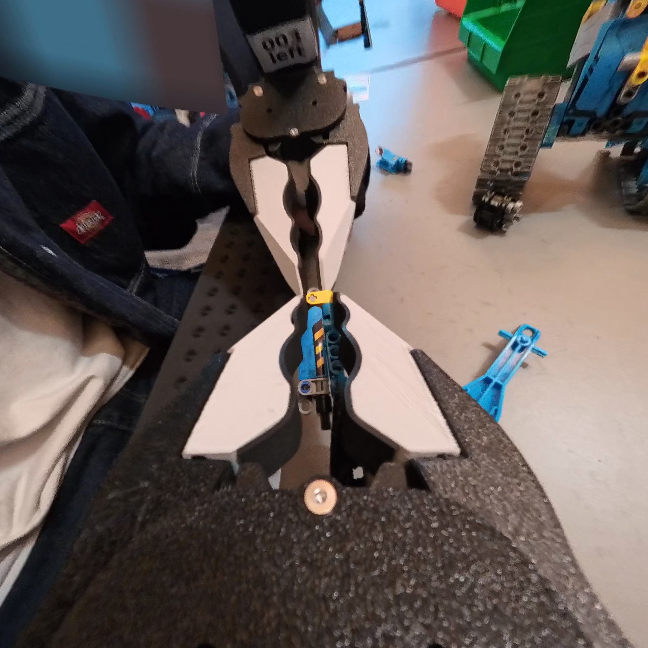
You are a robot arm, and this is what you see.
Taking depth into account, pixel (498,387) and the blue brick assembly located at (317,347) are 11.5 cm apart.
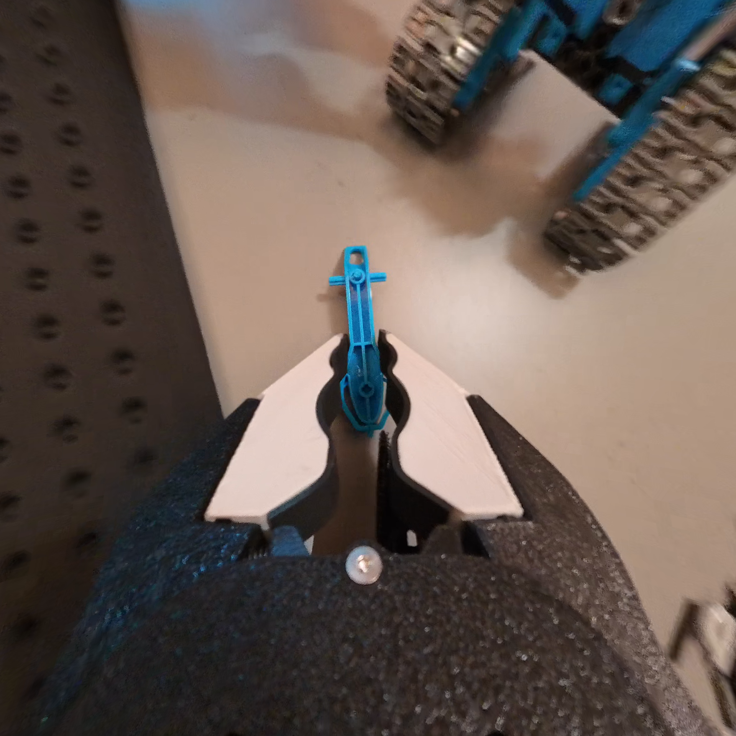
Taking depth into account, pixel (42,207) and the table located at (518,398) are 23.8 cm apart.
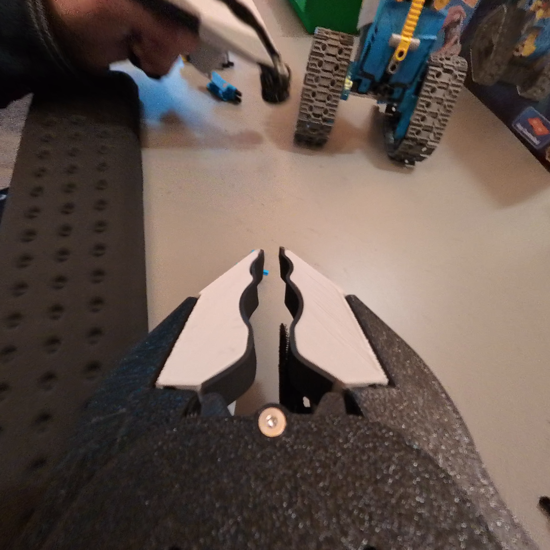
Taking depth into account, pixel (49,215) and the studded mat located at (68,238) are 2.8 cm apart.
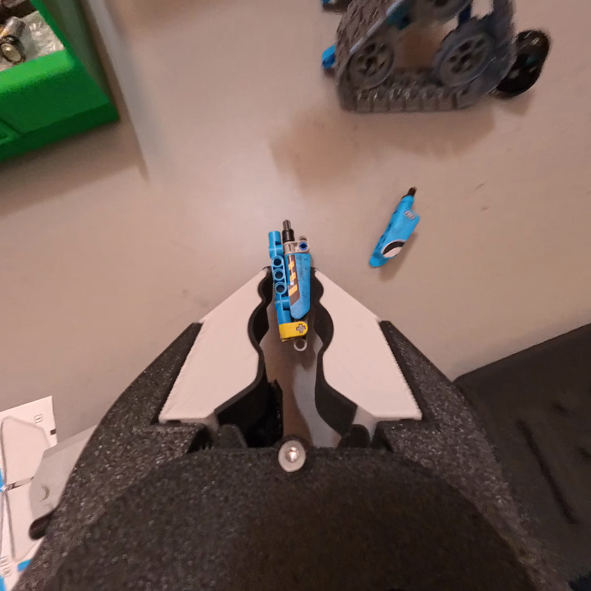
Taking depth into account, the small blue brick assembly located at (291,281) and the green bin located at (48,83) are 18.5 cm apart.
